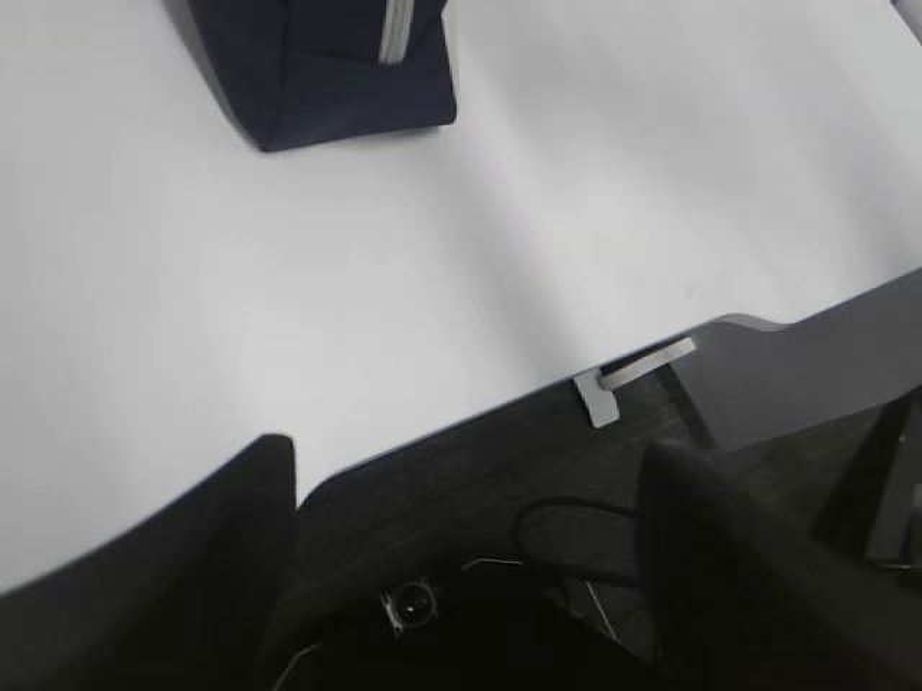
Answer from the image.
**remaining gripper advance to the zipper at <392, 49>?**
About 31.4 centimetres, forward only.

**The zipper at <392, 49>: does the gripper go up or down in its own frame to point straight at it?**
It's up.

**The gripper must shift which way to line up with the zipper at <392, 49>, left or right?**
That's left.

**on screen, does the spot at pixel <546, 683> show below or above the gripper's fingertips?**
In the picture, the spot at pixel <546, 683> is below the gripper's fingertips.

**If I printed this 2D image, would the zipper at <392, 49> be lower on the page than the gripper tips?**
No.

